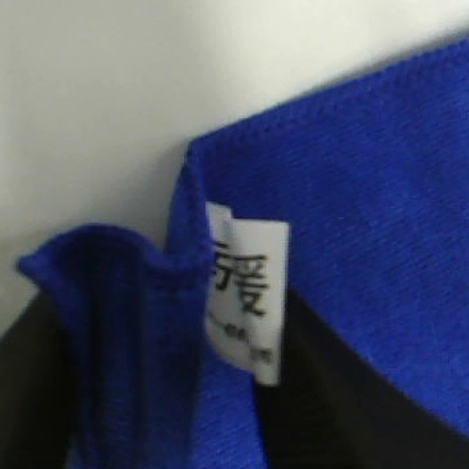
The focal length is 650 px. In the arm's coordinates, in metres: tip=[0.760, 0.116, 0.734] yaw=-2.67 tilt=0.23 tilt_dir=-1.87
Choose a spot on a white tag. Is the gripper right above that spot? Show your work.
White tag: pixel (248, 294)
Where the gripper would land: (160, 339)
Error right in the picture ≈ 0.010 m
Error up in the picture ≈ 0.016 m
Picture right, in the arm's axes = (cos(yaw), sin(yaw)) = (cos(-2.67), sin(-2.67)) = (-0.891, -0.454)
Picture up, in the arm's axes = (-sin(yaw), cos(yaw)) = (0.454, -0.891)
Move = error right × picture right + error up × picture up = 0.010 × (-0.891, -0.454) + 0.016 × (0.454, -0.891) = (-0.002, -0.019) m
Goal = tip + move = (0.760, 0.116) + (-0.002, -0.019) = (0.758, 0.097) m
Length of the move = √((-0.002)² + (-0.019)²) = 0.019 m
Lined up (within 0.02 m)? 0.019 < 0.02, so yes
